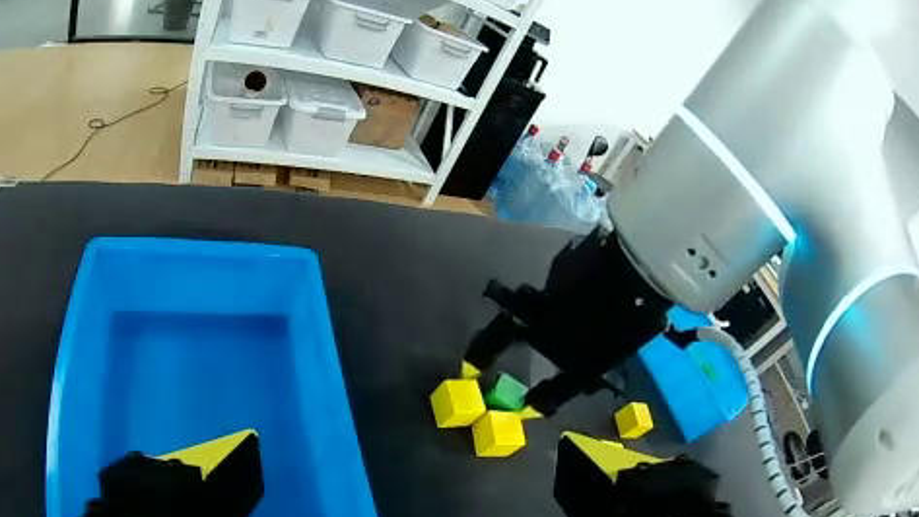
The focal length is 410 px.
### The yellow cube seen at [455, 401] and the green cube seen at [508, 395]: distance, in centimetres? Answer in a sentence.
The actual distance between the yellow cube seen at [455, 401] and the green cube seen at [508, 395] is close to 5.6 cm.

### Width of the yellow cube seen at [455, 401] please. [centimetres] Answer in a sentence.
From the image, the width of the yellow cube seen at [455, 401] is estimated at 4.1 cm.

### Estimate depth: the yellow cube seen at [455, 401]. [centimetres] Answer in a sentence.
From the lens, the yellow cube seen at [455, 401] is about 31.3 cm away.

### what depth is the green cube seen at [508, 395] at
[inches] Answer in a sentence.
Relative to the camera, the green cube seen at [508, 395] sits at a depth of 13.3 in.

